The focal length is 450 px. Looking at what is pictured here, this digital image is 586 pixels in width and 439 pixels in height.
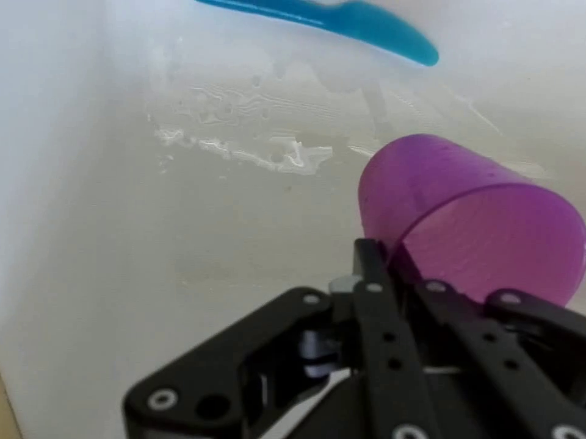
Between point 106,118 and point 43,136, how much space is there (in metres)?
0.072

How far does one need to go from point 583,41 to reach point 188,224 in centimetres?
32.2

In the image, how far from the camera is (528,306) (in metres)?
0.115

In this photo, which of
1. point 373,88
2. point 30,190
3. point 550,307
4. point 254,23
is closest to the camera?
point 550,307

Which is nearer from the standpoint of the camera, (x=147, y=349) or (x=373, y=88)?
(x=373, y=88)

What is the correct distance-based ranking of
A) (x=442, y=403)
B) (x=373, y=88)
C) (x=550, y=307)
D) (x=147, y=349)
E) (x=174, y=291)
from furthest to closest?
(x=174, y=291), (x=147, y=349), (x=373, y=88), (x=550, y=307), (x=442, y=403)

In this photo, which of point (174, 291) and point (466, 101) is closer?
point (466, 101)

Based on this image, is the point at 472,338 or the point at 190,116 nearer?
the point at 472,338

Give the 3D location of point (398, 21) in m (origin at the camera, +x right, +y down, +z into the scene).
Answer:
(0.070, -0.132, 0.297)

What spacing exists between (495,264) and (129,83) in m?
0.255

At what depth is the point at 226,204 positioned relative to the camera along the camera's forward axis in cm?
36.4

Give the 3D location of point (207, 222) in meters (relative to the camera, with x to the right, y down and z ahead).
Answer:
(-0.071, 0.003, 0.373)

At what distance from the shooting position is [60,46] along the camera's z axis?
23.7 centimetres

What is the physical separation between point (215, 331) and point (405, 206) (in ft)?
0.917

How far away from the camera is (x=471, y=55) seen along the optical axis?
0.312 meters

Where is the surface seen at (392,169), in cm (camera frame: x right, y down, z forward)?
(4.0, -2.0, 18.1)

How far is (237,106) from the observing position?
1.053 feet

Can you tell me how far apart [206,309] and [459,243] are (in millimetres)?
260

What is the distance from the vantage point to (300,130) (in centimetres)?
33.4

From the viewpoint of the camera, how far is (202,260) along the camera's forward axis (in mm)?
393

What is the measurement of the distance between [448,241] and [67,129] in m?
0.215

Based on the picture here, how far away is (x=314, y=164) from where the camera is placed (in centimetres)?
35.0

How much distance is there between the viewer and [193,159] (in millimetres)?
341
